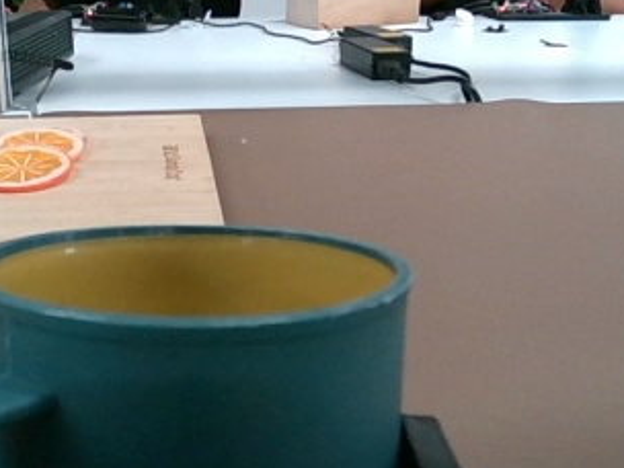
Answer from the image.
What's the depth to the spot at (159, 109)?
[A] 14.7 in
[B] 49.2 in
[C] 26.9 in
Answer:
C
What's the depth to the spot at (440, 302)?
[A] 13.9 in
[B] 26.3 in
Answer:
A
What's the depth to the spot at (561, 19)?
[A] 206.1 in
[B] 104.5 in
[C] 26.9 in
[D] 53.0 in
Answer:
D
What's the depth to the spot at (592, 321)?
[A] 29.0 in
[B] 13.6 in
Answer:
B
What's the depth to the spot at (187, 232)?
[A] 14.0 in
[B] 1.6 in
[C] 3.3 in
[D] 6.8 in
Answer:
D
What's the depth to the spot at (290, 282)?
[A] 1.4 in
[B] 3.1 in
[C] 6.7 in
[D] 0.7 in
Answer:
C
